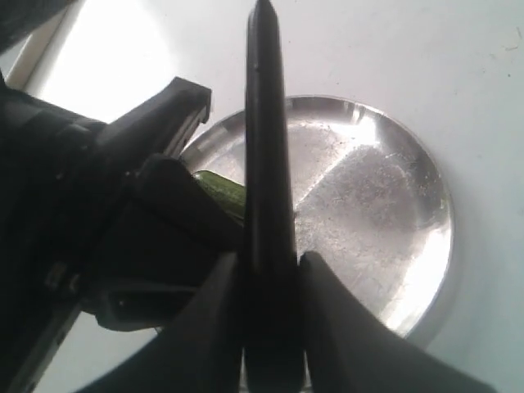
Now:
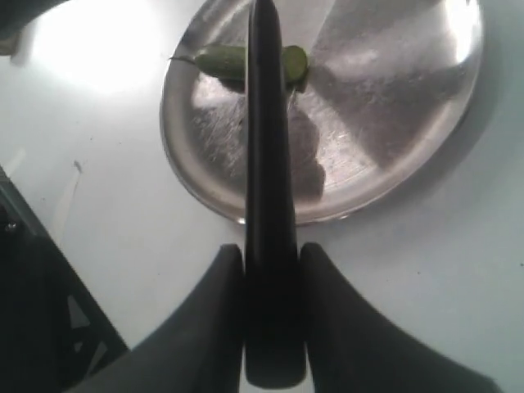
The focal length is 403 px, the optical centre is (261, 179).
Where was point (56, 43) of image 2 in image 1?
[54, 97]
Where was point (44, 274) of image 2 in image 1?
out of view
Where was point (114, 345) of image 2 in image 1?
out of view
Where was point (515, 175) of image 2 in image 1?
[461, 364]
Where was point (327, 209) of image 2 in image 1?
hidden
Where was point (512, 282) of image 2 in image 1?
out of view
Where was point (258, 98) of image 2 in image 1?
moved
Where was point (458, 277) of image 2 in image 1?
out of view
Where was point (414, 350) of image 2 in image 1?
on the gripper
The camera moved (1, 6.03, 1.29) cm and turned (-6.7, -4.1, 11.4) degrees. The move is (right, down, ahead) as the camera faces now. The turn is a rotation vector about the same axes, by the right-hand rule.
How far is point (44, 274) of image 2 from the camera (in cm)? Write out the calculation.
Same point in image 1: out of view, so can't triangulate
Depth ~ 38.6 cm
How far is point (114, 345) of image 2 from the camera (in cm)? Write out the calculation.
Same point in image 1: out of view, so can't triangulate
Depth ~ 32.1 cm
